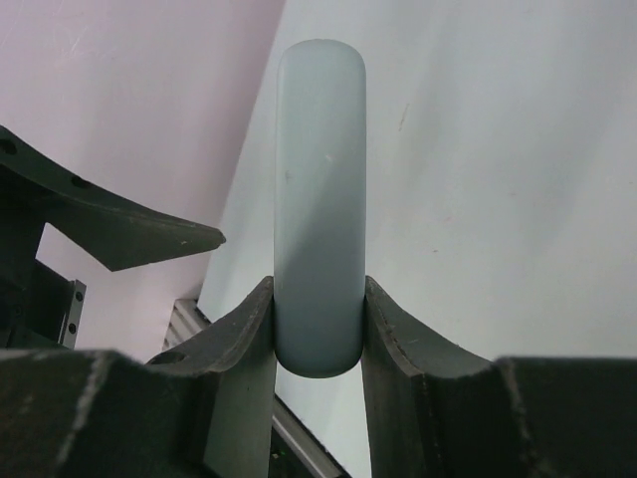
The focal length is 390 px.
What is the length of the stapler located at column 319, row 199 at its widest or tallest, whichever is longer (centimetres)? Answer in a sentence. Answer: Measured along its longest side, the stapler located at column 319, row 199 is about 10.3 cm.
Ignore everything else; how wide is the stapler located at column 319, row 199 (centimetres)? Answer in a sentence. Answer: From the image, the width of the stapler located at column 319, row 199 is estimated at 2.8 cm.
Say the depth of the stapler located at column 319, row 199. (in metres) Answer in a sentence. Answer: The stapler located at column 319, row 199 lies at roughly 0.116 m from the camera.
